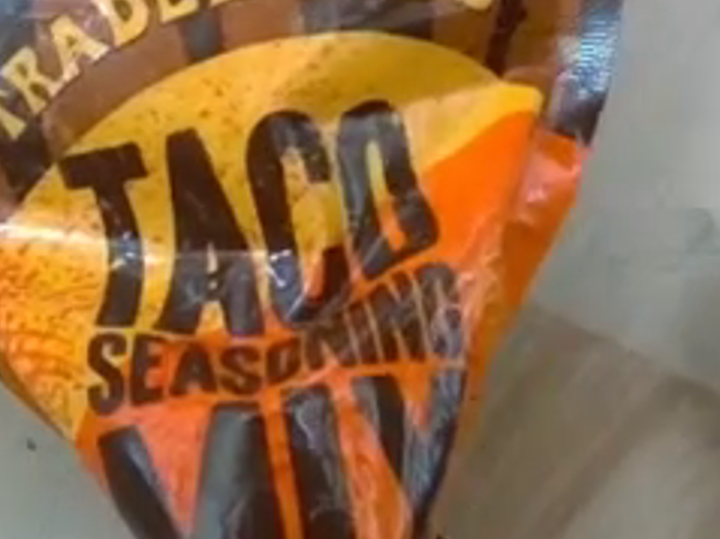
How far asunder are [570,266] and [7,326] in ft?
0.211

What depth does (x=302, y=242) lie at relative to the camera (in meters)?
0.079

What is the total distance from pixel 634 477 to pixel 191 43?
7.5 centimetres

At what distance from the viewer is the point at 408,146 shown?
81mm

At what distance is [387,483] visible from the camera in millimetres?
75

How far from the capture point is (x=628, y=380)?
0.119 meters

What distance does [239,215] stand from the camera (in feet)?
0.259

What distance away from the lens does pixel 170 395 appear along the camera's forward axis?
0.249 ft

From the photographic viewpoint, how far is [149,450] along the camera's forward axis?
7.5 cm

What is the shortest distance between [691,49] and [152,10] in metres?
0.062

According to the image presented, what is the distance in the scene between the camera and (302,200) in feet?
0.260

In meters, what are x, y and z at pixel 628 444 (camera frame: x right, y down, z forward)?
(0.031, 0.021, 0.121)

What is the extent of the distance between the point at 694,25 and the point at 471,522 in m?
0.060

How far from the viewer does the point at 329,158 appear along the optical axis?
0.080 m

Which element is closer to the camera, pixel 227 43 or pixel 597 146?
pixel 227 43

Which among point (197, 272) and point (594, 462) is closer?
point (197, 272)

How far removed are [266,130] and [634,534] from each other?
7.4 cm

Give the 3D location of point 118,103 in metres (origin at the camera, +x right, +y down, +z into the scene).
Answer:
(-0.020, -0.014, 0.080)

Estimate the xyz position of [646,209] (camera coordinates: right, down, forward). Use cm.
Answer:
(3.1, -0.6, 11.6)

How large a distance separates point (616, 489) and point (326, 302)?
60mm

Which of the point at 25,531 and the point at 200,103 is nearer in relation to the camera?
the point at 200,103
